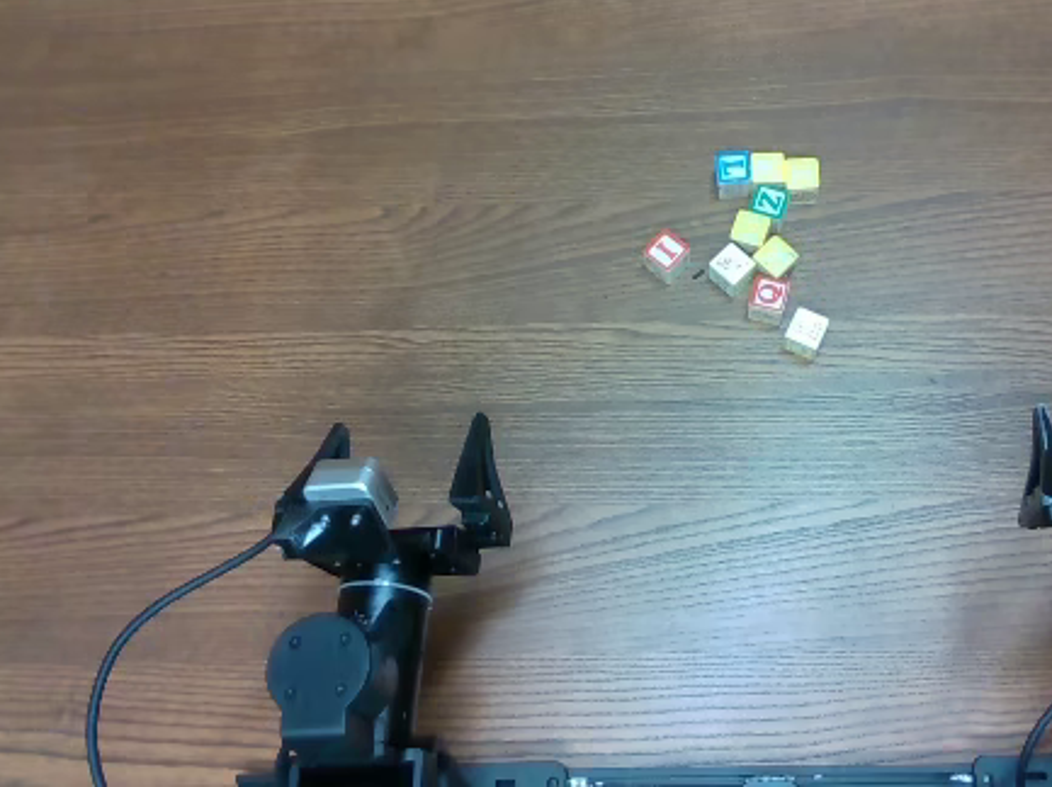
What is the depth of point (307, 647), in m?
0.60
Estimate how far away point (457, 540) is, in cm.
73.6
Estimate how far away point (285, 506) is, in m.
0.72
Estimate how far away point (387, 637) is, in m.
0.68
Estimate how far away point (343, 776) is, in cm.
65.0
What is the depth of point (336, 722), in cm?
58.4
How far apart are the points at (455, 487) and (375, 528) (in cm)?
5.9
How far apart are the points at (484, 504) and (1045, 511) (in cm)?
35.0
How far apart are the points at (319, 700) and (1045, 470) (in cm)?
45.2
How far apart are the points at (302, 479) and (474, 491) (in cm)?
12.7
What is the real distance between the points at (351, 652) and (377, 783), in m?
0.10
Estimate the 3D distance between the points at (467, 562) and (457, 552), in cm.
1.7
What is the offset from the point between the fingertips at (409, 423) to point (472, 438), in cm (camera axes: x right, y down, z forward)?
5.0, 0.8, -3.2
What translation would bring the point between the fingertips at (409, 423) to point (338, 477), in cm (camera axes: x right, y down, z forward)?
-5.0, 3.8, 0.5
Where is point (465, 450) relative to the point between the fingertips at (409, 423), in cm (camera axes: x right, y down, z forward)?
4.6, 1.5, -4.1
